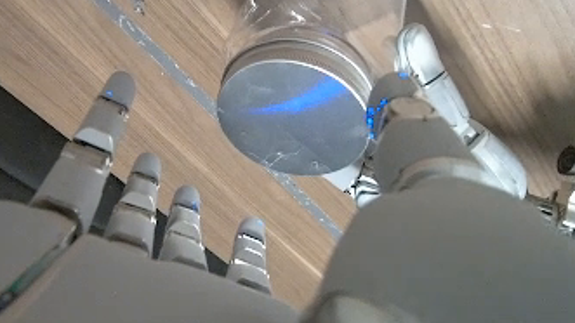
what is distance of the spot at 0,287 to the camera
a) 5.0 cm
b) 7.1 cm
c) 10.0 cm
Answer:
a) 5.0 cm
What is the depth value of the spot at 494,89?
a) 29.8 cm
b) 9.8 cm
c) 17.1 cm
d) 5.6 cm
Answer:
a) 29.8 cm
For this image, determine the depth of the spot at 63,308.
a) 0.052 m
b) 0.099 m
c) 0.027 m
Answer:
a) 0.052 m
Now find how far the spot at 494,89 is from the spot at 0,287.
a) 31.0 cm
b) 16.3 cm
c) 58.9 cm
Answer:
a) 31.0 cm
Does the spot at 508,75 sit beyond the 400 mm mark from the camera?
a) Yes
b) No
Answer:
b) No
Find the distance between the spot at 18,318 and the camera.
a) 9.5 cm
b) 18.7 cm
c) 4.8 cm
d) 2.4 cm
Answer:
c) 4.8 cm
